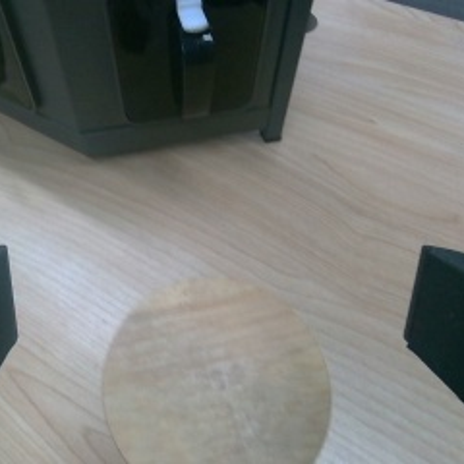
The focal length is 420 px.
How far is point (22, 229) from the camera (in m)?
0.26
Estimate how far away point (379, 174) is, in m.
0.28
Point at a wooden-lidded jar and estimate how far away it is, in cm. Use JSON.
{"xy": [215, 372], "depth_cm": 12.0}
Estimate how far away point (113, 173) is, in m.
0.28
